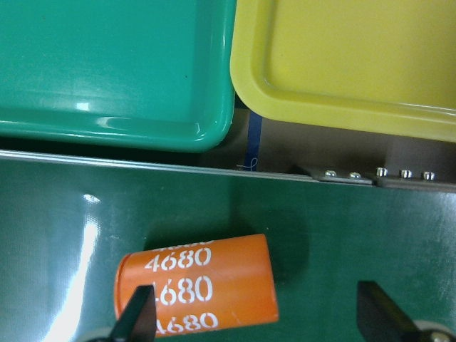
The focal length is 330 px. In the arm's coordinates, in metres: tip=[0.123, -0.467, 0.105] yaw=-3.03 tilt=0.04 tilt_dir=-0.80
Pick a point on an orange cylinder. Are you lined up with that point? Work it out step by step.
Orange cylinder: pixel (214, 285)
Where the gripper would land: (253, 287)
Error right in the image ≈ -0.020 m
Error up in the image ≈ 0.000 m
Image right, in the arm's axes = (cos(yaw), sin(yaw)) = (cos(-3.03), sin(-3.03)) = (-0.994, -0.111)
Image up, in the arm's axes = (-sin(yaw), cos(yaw)) = (0.111, -0.994)
Move = error right × image right + error up × image up = -0.020 × (-0.994, -0.111) + 0.000 × (0.111, -0.994) = (0.020, 0.002) m
Goal = tip + move = (0.123, -0.467) + (0.020, 0.002) = (0.143, -0.465) m
Length of the move = √(0.020² + 0.002²) = 0.02010 m
Lined up (within 0.02 m)? 0.02010 ≥ 0.02, so no
